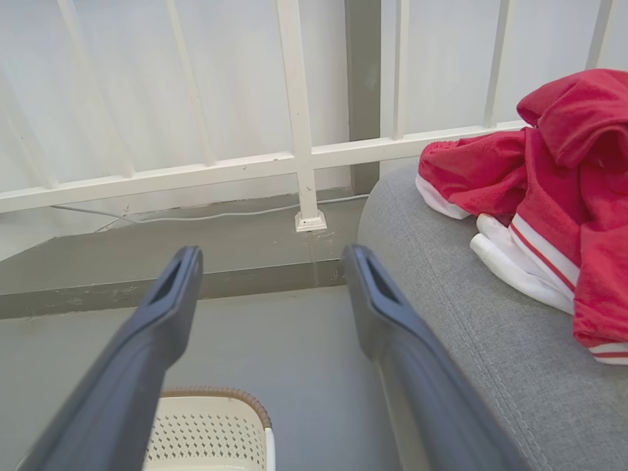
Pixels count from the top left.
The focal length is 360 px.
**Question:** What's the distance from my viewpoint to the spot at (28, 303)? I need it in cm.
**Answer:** approx. 76.4 centimeters

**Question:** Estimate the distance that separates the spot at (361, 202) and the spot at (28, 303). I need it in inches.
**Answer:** approx. 34.0 inches

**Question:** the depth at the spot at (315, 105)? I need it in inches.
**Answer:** approx. 39.2 inches

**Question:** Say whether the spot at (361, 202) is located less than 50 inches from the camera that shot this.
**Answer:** yes

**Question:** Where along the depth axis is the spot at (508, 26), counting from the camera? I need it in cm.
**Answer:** approx. 69.5 centimeters

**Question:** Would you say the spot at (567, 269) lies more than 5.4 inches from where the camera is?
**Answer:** yes

